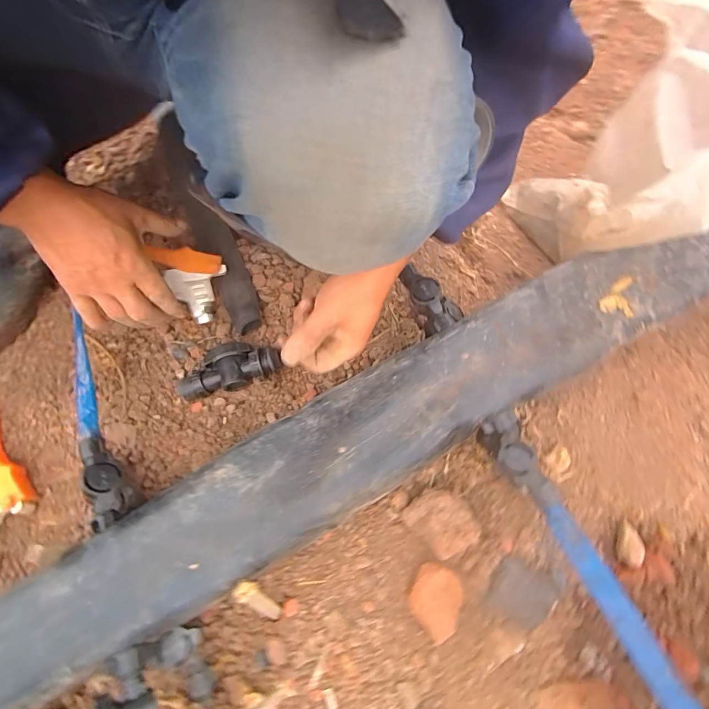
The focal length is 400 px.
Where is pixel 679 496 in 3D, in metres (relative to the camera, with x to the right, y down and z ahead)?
(0.345, 0.152, 0.428)

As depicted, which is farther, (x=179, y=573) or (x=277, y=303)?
(x=277, y=303)

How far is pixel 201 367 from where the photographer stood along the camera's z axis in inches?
18.80

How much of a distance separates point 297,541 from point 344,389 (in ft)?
0.442

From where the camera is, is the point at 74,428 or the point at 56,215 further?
the point at 74,428

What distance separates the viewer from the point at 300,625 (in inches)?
14.07

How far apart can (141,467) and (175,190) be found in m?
0.400

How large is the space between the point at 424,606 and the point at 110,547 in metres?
0.262

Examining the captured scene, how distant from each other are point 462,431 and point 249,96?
29.7 centimetres

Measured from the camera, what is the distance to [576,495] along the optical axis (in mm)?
412

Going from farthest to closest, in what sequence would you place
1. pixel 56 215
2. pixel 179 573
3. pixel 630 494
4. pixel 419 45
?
pixel 630 494 > pixel 56 215 > pixel 179 573 > pixel 419 45

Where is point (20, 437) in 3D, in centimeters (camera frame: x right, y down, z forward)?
(-36.9, 9.2, 44.0)

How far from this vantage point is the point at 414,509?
0.377 metres

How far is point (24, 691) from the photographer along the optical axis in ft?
0.906

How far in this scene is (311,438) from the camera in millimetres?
356

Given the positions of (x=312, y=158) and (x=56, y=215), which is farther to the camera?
(x=56, y=215)

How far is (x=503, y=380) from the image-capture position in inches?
14.67

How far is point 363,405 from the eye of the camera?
363 mm

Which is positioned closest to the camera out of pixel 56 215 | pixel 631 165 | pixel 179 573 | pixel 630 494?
pixel 179 573

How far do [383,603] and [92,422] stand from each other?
1.037 ft

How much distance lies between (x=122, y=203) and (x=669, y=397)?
62.8 cm

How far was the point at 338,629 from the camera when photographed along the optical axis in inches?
13.89

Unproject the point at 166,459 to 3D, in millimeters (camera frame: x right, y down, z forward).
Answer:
(-198, 111, 420)
